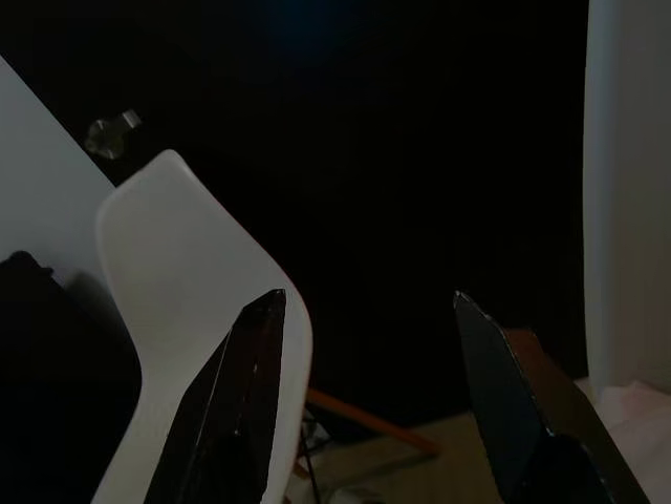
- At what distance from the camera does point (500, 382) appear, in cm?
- 8.3 cm
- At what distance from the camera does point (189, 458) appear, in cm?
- 6.5 cm
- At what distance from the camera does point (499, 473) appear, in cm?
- 8.0 cm
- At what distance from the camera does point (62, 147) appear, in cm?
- 81.0 cm
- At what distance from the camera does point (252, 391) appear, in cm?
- 7.7 cm
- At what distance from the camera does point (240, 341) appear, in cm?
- 8.6 cm
